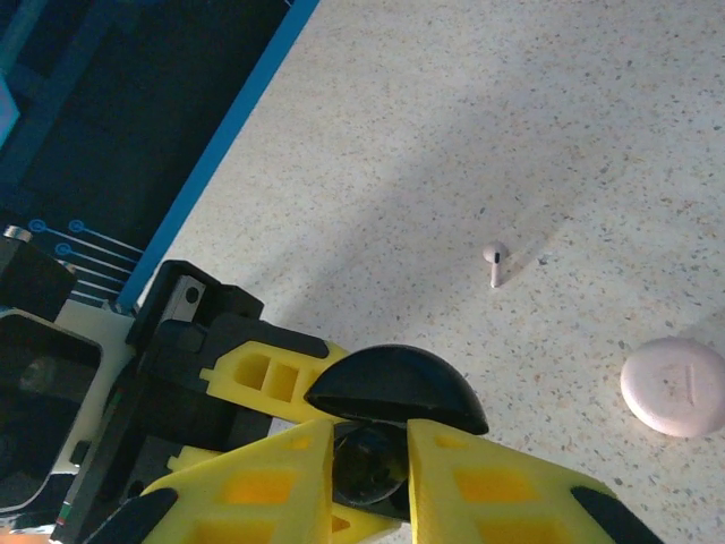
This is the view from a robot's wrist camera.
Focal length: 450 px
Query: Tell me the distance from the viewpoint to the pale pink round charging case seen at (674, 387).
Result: 219 millimeters
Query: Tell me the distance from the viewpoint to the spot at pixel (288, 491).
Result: 68 millimeters
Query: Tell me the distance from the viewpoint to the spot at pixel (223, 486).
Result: 67 millimeters
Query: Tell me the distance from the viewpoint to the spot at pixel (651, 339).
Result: 248 millimeters
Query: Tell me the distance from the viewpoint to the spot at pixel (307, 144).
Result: 502 millimeters
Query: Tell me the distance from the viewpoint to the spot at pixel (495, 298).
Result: 310 millimeters
